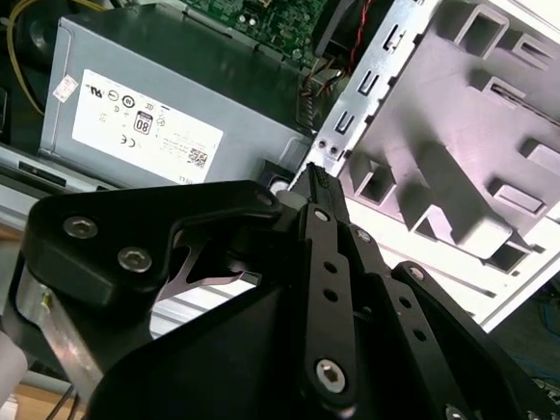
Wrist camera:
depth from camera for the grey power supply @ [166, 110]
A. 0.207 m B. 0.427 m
A
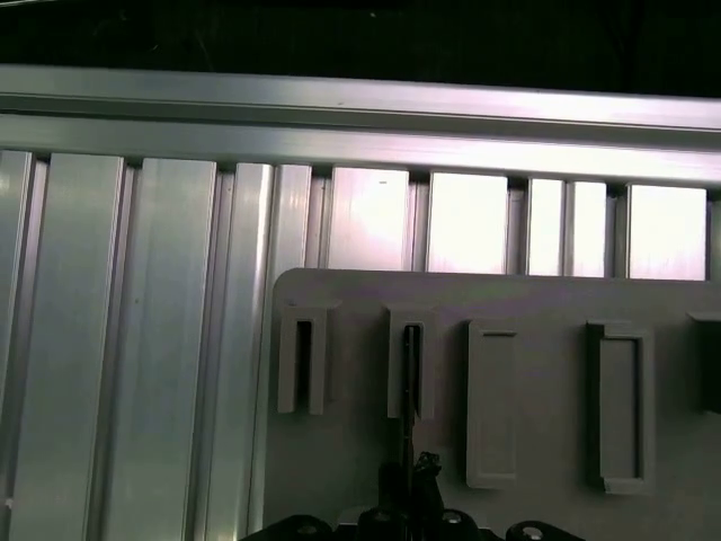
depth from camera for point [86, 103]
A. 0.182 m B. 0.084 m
A
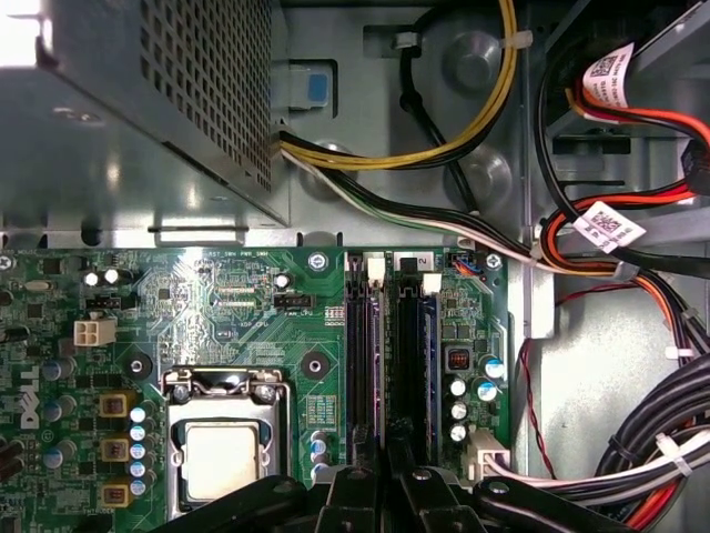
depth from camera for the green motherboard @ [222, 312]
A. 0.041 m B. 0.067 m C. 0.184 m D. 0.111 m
C
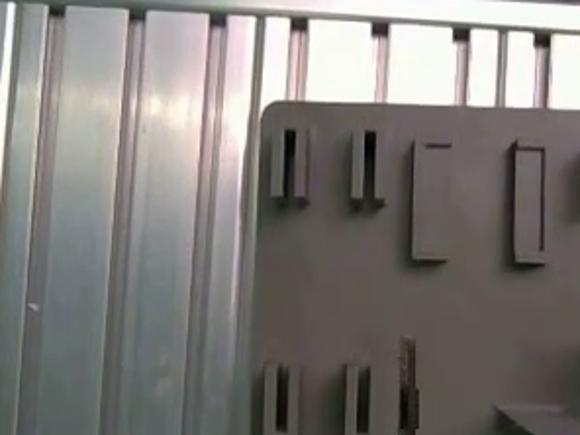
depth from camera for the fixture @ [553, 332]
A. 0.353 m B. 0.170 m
A
